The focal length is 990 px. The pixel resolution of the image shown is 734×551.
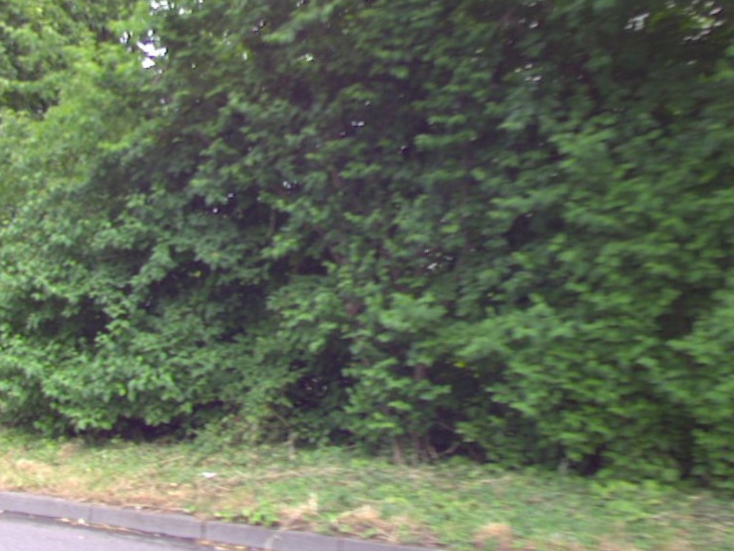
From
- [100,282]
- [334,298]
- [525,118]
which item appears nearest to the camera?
[525,118]

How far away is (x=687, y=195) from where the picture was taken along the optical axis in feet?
20.1

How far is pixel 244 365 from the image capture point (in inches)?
332

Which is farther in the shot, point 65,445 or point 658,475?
point 65,445

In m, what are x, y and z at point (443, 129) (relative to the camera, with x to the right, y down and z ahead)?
(0.55, -1.08, 7.77)

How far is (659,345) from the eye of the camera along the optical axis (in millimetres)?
6354

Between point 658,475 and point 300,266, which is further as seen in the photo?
point 300,266

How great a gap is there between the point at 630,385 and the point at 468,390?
1544 mm

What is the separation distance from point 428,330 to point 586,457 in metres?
1.33

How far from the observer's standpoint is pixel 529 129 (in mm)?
6537

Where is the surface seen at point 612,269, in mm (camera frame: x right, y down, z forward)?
(1464, -34, 6367)

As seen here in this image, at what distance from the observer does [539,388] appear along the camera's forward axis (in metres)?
8.01

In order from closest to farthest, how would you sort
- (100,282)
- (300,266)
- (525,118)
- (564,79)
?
(525,118), (564,79), (100,282), (300,266)

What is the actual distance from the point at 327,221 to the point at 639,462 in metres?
2.62

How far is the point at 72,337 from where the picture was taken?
898 centimetres

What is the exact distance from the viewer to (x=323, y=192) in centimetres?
789

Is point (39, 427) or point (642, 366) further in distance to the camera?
point (39, 427)

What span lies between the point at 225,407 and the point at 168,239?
1461 mm

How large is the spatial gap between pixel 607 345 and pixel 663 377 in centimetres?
39

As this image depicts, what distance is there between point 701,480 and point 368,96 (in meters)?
3.30

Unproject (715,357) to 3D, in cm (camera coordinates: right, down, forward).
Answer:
(199, 47, 614)

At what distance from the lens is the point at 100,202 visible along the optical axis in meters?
8.72

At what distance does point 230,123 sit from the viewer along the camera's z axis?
25.0ft
